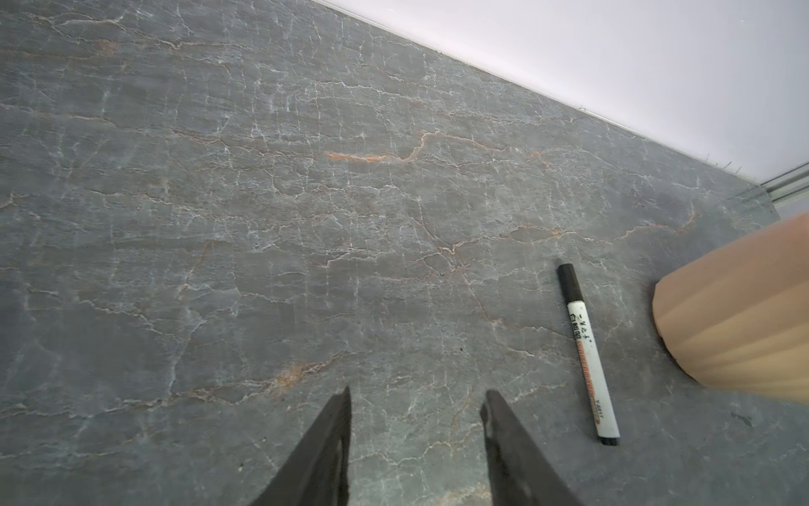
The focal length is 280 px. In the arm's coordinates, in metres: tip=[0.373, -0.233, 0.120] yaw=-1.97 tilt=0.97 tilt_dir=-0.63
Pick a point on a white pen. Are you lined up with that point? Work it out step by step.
White pen: pixel (579, 320)
Going straight down, the gripper lands at: (356, 409)
Error right in the image ≈ 0.187 m
Error up in the image ≈ 0.061 m
Image right, in the arm's axes = (cos(yaw), sin(yaw)) = (cos(-1.97), sin(-1.97)) = (-0.389, -0.921)
Image up, in the arm's axes = (-sin(yaw), cos(yaw)) = (0.921, -0.389)
Move = error right · image right + error up · image up = 0.187 · (-0.389, -0.921) + 0.061 · (0.921, -0.389) = (-0.017, -0.196) m
Goal = tip + move = (0.373, -0.233) + (-0.017, -0.196) = (0.356, -0.429) m
Distance to move = √((-0.017)² + (-0.196)²) = 0.197 m
Lined up (within 0.02 m)? 0.197 ≥ 0.02, so no
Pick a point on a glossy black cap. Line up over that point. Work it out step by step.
Glossy black cap: pixel (569, 281)
Going straight down, the gripper lands at: (356, 409)
Error right in the image ≈ 0.186 m
Error up in the image ≈ 0.095 m
Image right, in the arm's axes = (cos(yaw), sin(yaw)) = (cos(-1.97), sin(-1.97)) = (-0.389, -0.921)
Image up, in the arm's axes = (-sin(yaw), cos(yaw)) = (0.921, -0.389)
Move = error right · image right + error up · image up = 0.186 · (-0.389, -0.921) + 0.095 · (0.921, -0.389) = (0.015, -0.208) m
Goal = tip + move = (0.373, -0.233) + (0.015, -0.208) = (0.388, -0.441) m
Distance to move = √(0.015² + (-0.208)²) = 0.209 m
Lined up before the move (within 0.02 m)? 0.209 ≥ 0.02, so no
